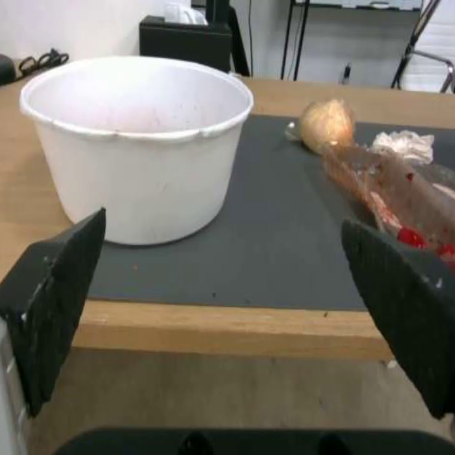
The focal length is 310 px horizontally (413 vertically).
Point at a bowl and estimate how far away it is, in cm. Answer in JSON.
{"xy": [135, 146], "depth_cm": 24.1}
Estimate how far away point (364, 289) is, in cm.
11.0
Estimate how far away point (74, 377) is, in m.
1.089
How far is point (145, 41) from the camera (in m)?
0.666
